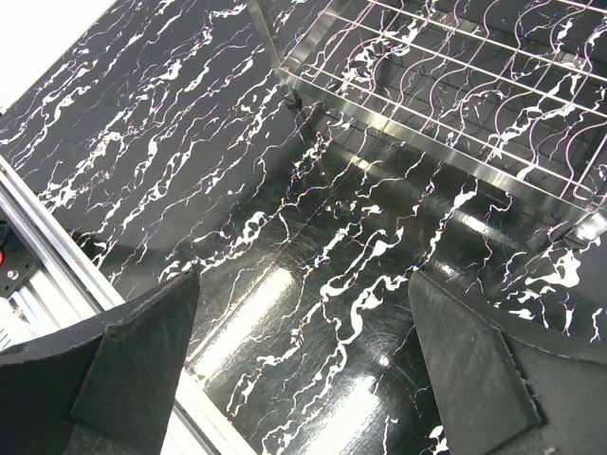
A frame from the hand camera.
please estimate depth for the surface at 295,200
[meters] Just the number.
0.470
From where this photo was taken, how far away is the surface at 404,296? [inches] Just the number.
15.8
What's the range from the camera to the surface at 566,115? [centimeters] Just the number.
42.5
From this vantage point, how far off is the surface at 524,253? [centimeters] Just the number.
38.8
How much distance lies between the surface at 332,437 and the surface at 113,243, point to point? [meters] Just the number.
0.379
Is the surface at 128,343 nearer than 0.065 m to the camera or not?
No.
